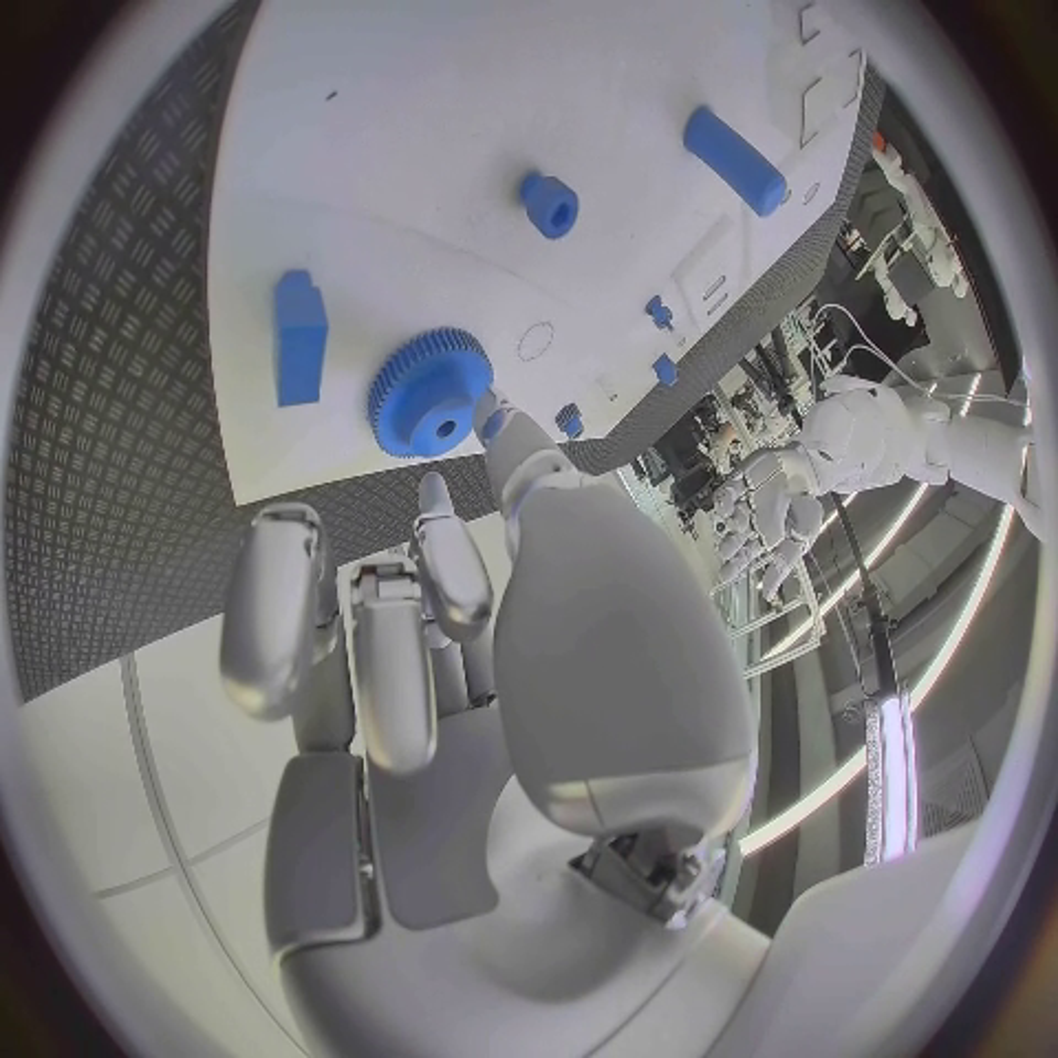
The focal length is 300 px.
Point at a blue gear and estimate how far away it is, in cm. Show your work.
Position in the image: (424, 397)
Endpoints: (400, 455), (455, 328)
Apparent size = √((455 − 400)² + (455 − 328)²) = 138 px
Actual size ≈ 5.5 cm
Depth = focal length × actual size / apparent size = 300 × 5.5 / 138 = 12.0 cm
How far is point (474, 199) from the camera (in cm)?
7.1
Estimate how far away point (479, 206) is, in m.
0.073
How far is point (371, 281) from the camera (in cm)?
7.6
